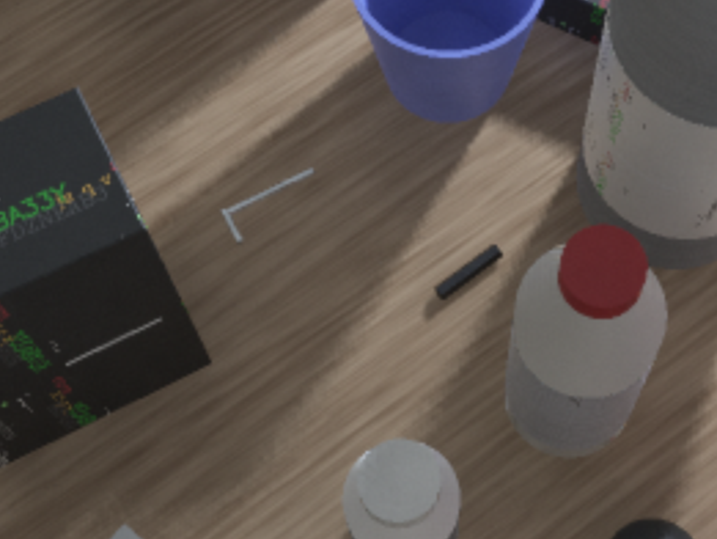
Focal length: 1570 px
<question>Tell me the distance from the camera to pixel (70, 444). In inches, please. Leave out the unit.</question>
<answer>27.3</answer>
<question>How much is the distance from pixel (493, 28) to pixel (70, 444), in inches? Leave out the unit.</question>
<answer>10.6</answer>
<question>Could you tell me how far apart pixel (64, 334) and pixel (644, 149) really are, in inches? Leave out the unit.</question>
<answer>9.0</answer>
<question>If I'm looking through this camera, how far away is pixel (100, 237), in inches? Leave out the unit.</question>
<answer>21.4</answer>
